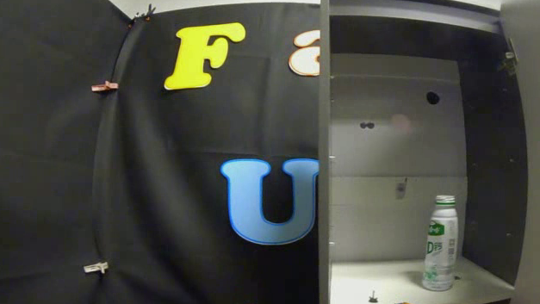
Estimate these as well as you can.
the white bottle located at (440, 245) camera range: 389 mm
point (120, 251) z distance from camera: 830 mm
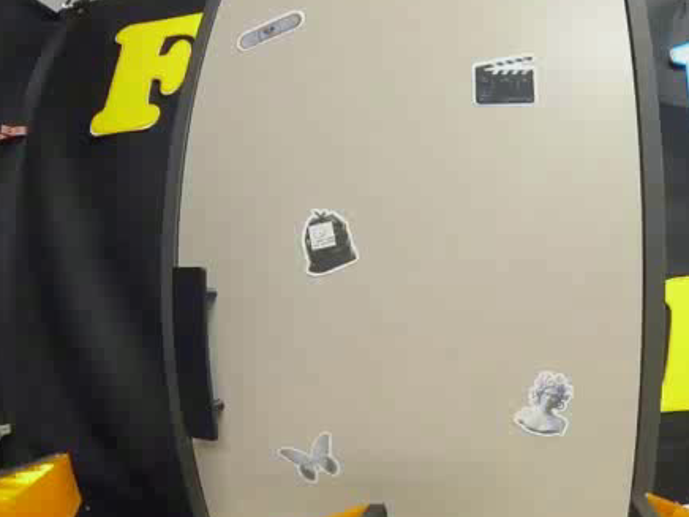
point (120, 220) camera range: 924 mm
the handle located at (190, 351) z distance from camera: 387 mm
